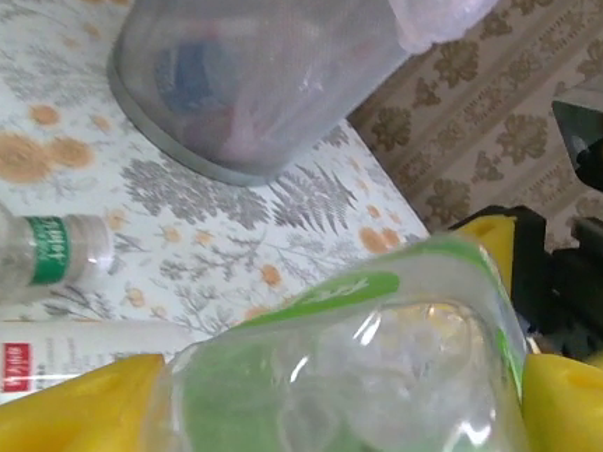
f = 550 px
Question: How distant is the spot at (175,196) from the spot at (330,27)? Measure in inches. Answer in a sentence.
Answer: Taking depth into account, the spot at (330,27) and the spot at (175,196) are 7.5 inches apart.

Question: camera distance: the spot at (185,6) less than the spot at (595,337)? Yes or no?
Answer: No.

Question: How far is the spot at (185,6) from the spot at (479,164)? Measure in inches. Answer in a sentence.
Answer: Going straight from the spot at (185,6) to the spot at (479,164) covers 18.5 inches.

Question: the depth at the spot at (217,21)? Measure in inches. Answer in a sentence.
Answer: The spot at (217,21) appears at a camera distance of 16.1 inches.

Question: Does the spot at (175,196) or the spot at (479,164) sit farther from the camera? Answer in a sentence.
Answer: Depth comparison of the spot at (175,196) and the spot at (479,164): the farther is the spot at (479,164).

